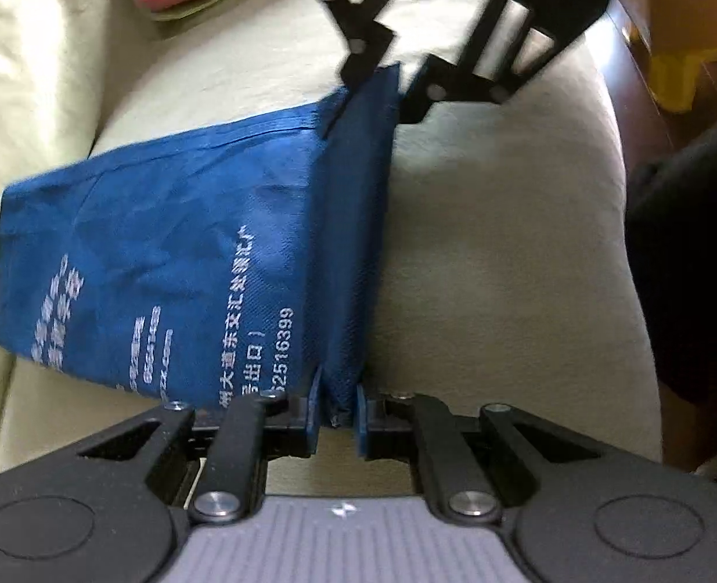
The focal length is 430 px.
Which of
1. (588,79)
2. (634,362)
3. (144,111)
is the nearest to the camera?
(634,362)

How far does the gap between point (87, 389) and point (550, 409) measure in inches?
11.31

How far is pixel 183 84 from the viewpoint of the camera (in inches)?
15.32

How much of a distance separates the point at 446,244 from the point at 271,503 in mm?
138

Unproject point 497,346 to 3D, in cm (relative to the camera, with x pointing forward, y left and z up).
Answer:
(15.4, -5.1, -2.0)

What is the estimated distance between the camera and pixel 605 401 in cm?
12.9

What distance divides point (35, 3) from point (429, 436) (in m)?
0.65

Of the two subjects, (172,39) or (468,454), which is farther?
(172,39)

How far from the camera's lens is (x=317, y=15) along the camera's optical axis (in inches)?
12.50

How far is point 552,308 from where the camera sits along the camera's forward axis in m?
0.15

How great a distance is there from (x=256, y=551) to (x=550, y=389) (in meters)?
0.12

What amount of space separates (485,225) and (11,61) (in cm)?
56.1

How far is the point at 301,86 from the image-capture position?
0.27 metres

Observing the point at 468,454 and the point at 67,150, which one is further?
the point at 67,150

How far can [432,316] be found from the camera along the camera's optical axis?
17.0 centimetres

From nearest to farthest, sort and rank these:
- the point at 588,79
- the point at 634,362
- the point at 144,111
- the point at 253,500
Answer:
the point at 253,500
the point at 634,362
the point at 588,79
the point at 144,111

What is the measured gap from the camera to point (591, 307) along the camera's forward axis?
0.471ft

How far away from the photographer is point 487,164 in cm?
18.5

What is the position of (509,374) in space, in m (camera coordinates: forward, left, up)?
(0.148, -0.054, -0.030)

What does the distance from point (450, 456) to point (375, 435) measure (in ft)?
0.09

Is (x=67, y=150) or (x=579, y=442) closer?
(x=579, y=442)

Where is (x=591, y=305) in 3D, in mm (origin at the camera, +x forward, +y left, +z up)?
(144, -86, -6)

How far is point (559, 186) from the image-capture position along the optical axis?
0.544 ft
